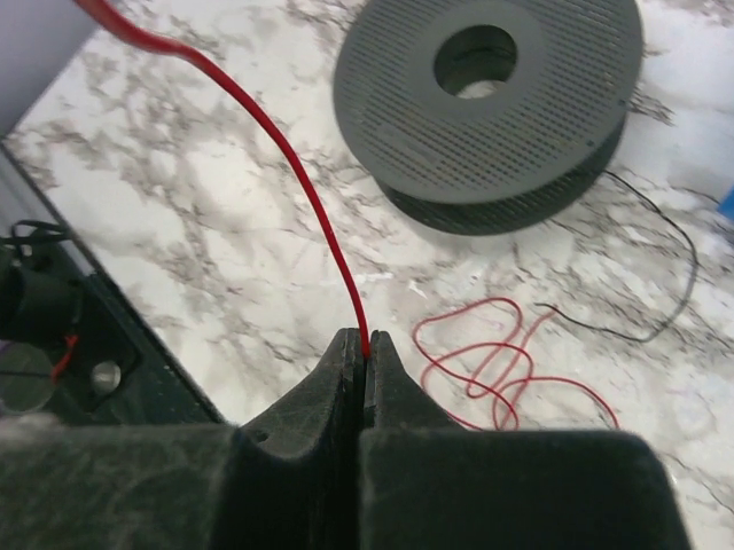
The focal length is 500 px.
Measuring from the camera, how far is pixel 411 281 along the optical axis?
14.51 inches

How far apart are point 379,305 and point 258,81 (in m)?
0.248

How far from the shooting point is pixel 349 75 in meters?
0.349

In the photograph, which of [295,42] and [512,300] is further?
[295,42]

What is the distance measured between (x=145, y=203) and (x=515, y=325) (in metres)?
0.357

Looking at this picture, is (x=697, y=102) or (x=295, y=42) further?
(x=295, y=42)

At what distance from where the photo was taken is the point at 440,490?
0.101ft

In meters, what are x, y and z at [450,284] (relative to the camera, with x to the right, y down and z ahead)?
(0.060, 0.007, 0.358)

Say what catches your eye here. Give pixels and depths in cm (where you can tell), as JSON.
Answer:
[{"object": "red cable", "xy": [275, 138]}, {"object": "spool", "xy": [540, 103], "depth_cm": 29.7}]

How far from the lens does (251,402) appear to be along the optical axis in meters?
0.389

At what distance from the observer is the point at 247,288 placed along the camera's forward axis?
416 millimetres

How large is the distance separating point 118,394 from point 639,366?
40.8cm

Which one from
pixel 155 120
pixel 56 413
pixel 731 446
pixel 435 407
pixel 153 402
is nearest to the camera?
pixel 435 407

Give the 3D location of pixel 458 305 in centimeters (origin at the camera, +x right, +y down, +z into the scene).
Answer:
(6.5, 2.2, 35.2)

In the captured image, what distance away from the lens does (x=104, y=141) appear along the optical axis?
517mm

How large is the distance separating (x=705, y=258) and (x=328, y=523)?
13.04 inches

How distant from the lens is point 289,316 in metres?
0.396

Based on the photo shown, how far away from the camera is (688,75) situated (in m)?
0.335
